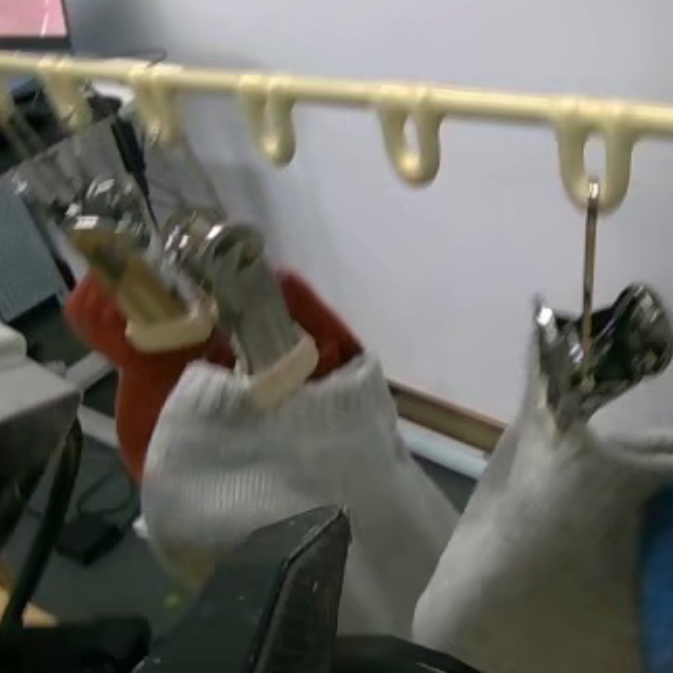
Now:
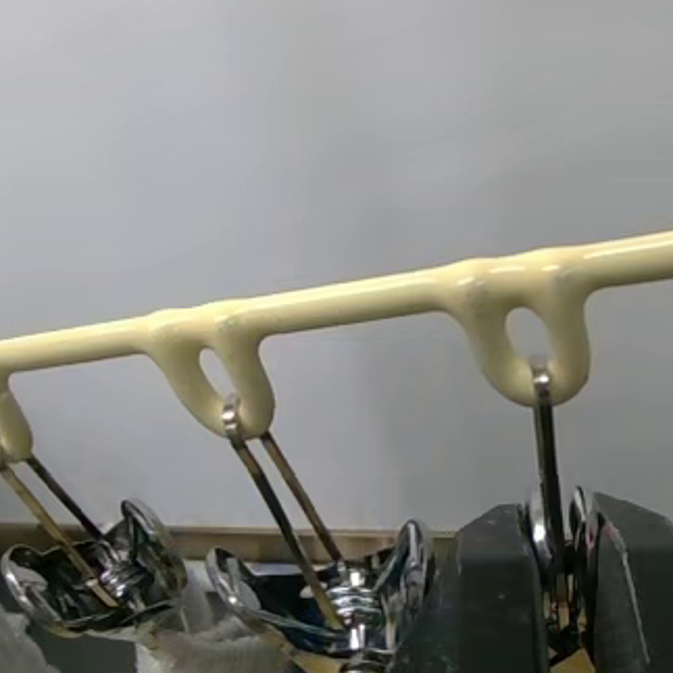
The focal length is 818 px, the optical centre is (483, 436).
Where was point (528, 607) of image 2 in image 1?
on the gripper
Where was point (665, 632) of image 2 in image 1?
on the gripper
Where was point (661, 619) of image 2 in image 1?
on the gripper
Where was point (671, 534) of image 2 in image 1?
on the gripper
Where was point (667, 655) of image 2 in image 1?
on the gripper
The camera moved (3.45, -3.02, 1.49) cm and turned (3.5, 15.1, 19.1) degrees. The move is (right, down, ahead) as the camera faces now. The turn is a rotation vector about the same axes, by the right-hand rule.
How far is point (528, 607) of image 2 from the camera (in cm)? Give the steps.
Same point in image 1: it moves with the camera, so can't triangulate
Estimated depth ≈ 7.7 cm
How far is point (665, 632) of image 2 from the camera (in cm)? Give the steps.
Same point in image 1: it moves with the camera, so can't triangulate
Estimated depth ≈ 7.2 cm
